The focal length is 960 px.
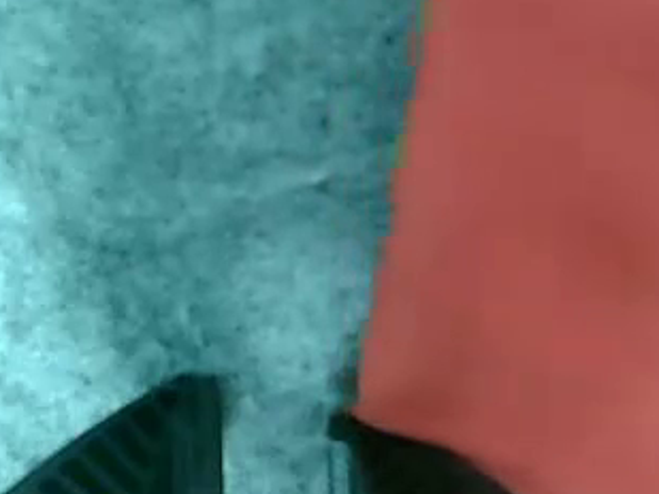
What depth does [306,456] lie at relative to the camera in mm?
156

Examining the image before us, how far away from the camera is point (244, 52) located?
124 mm

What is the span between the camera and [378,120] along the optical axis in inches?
5.08

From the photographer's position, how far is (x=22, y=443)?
0.15m

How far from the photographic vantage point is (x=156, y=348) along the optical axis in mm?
146

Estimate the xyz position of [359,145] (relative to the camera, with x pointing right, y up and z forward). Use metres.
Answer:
(0.004, 0.014, 0.131)

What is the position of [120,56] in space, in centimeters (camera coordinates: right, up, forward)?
(-2.7, 2.5, 12.4)

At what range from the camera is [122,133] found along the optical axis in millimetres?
129

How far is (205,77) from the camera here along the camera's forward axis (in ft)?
0.41

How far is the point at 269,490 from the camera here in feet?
0.52

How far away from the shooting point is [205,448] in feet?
0.41
